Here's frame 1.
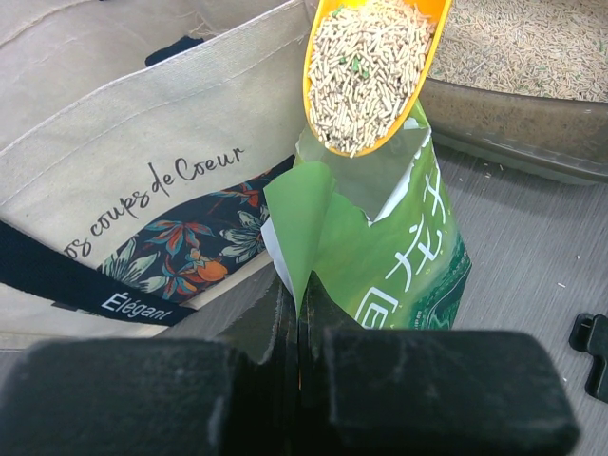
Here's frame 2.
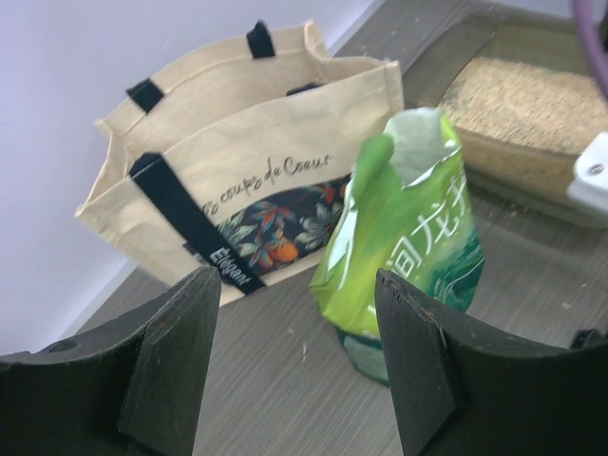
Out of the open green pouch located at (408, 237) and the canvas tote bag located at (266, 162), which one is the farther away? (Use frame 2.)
The canvas tote bag is the farther one.
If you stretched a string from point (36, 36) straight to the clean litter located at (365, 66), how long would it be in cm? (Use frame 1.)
Looks like 31.4 cm.
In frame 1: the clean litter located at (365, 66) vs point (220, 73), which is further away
Looks like point (220, 73).
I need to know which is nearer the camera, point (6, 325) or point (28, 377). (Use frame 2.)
Closer: point (28, 377)
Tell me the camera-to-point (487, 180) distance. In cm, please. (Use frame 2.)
The camera is 47.1 cm from point (487, 180).
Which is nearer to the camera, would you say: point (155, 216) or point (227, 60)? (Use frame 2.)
Pretty sure it's point (155, 216).
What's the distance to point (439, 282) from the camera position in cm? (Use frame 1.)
I'd estimate 23.9 cm.
